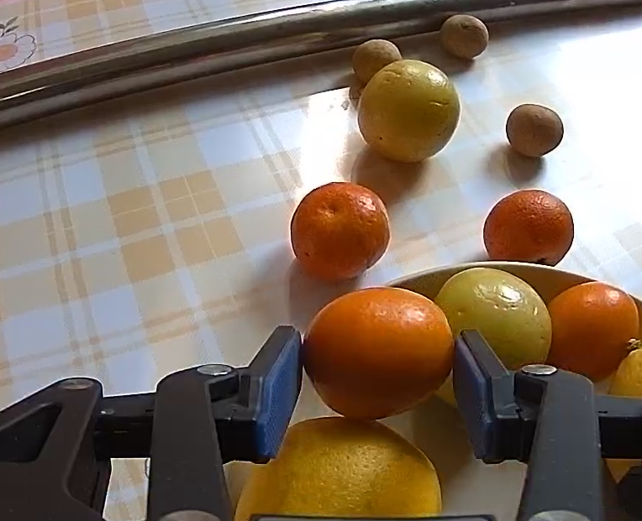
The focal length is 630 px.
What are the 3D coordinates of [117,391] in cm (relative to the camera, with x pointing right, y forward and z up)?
(-7.3, 21.3, -4.8)

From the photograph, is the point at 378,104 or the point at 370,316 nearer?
the point at 370,316

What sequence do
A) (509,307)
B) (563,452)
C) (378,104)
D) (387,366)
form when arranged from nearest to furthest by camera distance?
(563,452) < (387,366) < (509,307) < (378,104)

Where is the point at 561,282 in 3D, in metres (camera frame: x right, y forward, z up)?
(0.089, 0.222, -0.009)

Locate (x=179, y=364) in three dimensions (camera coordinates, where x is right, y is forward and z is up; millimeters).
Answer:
(-51, 222, -38)

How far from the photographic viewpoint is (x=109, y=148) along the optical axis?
0.282 metres

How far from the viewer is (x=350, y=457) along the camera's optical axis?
0.142 m

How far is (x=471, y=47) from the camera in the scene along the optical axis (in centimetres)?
33.6

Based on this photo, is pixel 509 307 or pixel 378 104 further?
pixel 378 104

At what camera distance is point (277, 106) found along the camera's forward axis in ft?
1.014

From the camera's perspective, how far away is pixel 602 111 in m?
0.330

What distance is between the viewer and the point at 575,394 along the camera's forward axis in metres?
0.094

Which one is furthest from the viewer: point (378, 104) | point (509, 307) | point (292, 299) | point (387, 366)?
point (378, 104)

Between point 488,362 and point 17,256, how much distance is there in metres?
0.202

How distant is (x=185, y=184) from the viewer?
273 millimetres

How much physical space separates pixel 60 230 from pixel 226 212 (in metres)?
0.073

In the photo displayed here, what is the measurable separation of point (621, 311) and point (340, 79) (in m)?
0.195

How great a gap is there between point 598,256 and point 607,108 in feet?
0.381

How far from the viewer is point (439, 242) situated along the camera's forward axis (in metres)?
0.266

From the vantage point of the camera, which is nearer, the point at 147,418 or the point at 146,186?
the point at 147,418

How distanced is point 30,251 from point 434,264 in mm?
170

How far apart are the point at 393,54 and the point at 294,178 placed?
0.089 m

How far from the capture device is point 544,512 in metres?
0.066
